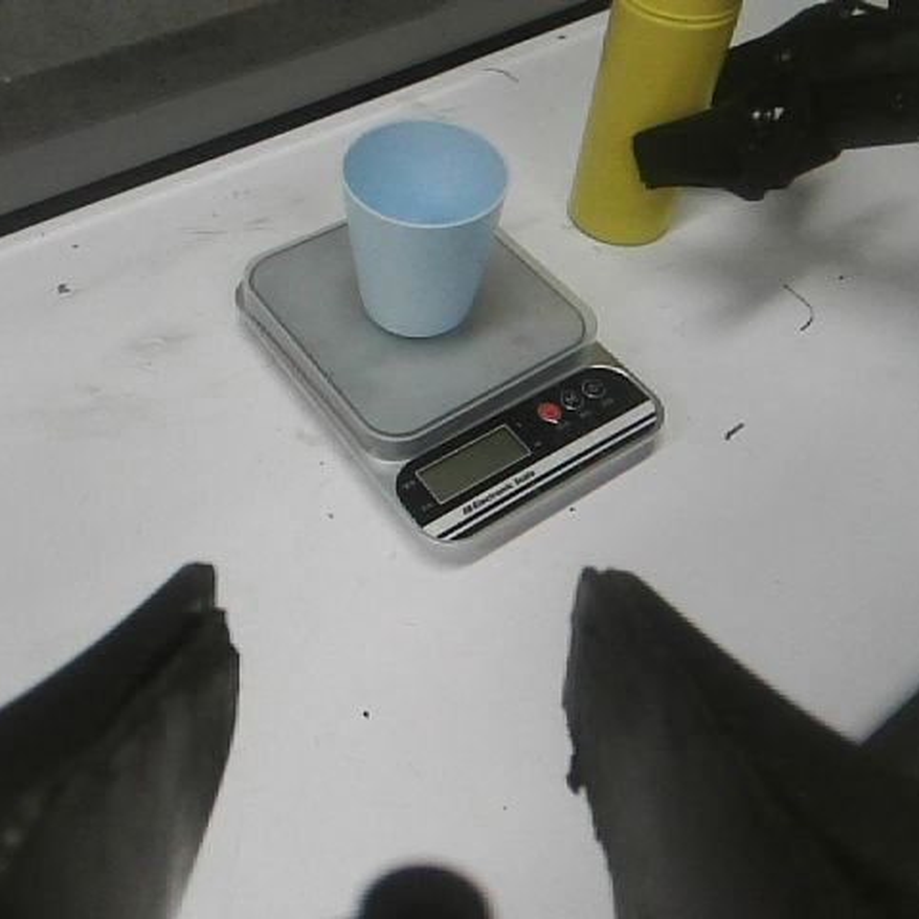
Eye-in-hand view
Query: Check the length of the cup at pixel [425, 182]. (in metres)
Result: Roughly 0.100 metres.
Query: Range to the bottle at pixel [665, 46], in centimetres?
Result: About 47.0 centimetres from the camera.
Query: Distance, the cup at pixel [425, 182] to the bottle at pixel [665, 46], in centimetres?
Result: I get 13.9 centimetres.
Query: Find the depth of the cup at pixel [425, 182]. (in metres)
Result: Around 0.455 metres.
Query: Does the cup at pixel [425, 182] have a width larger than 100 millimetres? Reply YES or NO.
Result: NO
